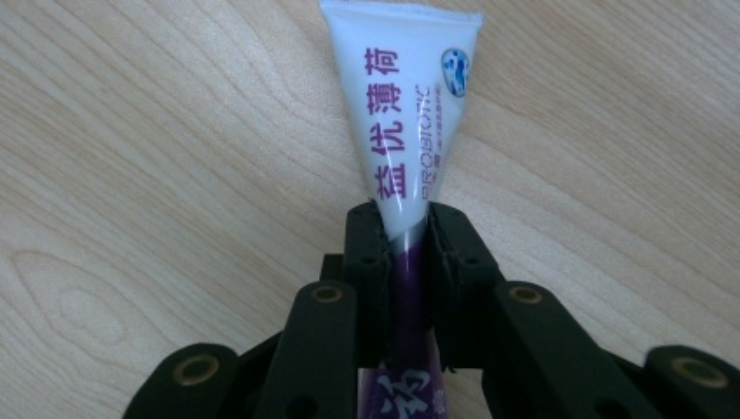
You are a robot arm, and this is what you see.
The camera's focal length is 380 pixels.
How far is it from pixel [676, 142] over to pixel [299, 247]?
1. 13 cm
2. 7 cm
1
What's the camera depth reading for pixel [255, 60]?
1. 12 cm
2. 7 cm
1
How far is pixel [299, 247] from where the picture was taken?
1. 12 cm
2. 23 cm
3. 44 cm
1
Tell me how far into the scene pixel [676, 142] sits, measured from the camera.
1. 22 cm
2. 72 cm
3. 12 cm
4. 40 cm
3
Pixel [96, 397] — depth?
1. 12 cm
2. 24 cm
1
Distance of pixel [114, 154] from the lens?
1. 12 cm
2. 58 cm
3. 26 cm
1
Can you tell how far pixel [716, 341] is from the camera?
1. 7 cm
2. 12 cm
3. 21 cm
2
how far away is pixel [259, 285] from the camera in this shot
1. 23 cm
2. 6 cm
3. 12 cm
3
